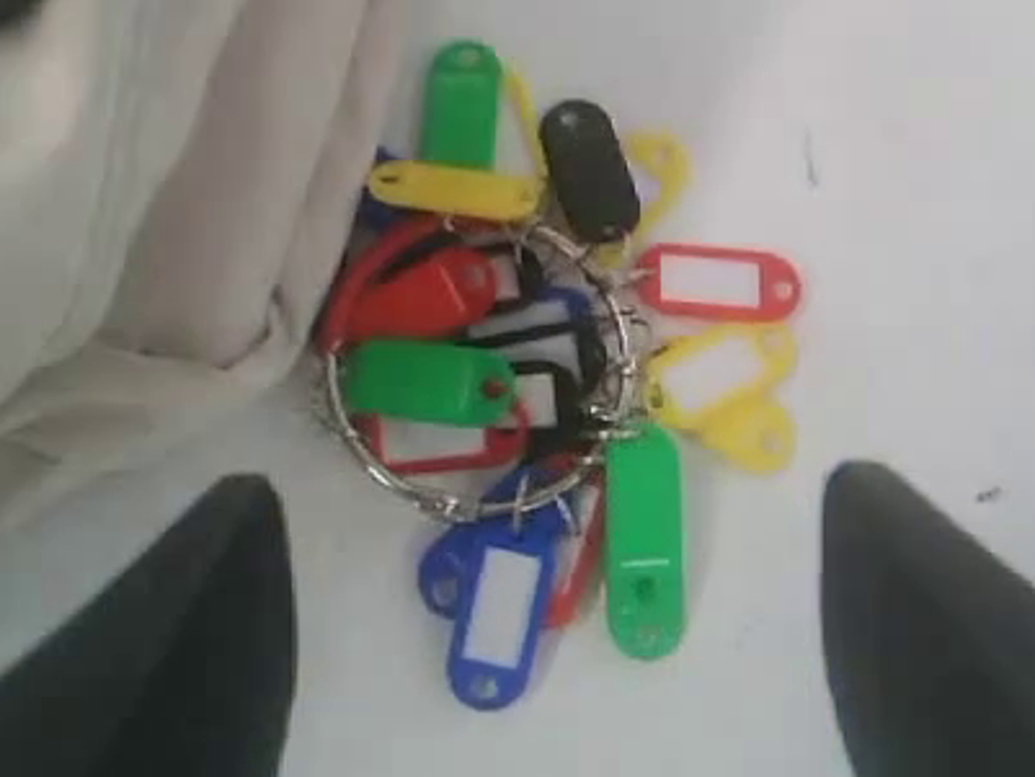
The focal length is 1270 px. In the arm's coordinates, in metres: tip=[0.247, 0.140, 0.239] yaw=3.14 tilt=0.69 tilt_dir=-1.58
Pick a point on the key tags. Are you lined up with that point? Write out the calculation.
Key tags: pixel (538, 365)
Where the gripper would land if it went straight down: (509, 638)
Offset right in the image ≈ 0.007 m
Offset up in the image ≈ 0.072 m
Image right, in the arm's axes = (cos(yaw), sin(yaw)) = (cos(3.14), sin(3.14)) = (-1.000, 0.002)
Image up, in the arm's axes = (-sin(yaw), cos(yaw)) = (-0.002, -1.000)
Move = offset right * image right + offset up * image up = 0.007 * (-1.000, 0.002) + 0.072 * (-0.002, -1.000) = (-0.007, -0.072) m
New position = tip + move = (0.247, 0.140) + (-0.007, -0.072) = (0.240, 0.068) m
Distance to move = sqrt((-0.007)^2 + (-0.072)^2) = 0.072 m
Lined up (within 0.02 m)? 0.072 >= 0.02, so no
